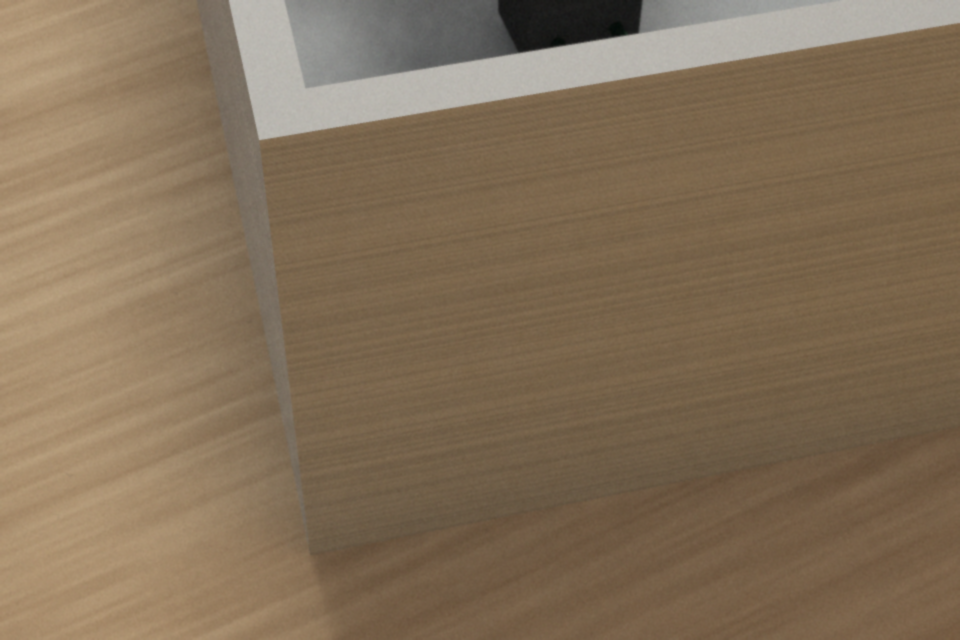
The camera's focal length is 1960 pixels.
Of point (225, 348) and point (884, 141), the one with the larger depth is point (225, 348).
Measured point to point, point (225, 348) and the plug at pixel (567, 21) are 0.144 m apart.
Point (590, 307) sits 0.446 m from the camera.
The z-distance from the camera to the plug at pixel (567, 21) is 0.588 m.
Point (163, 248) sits 0.568 m from the camera.
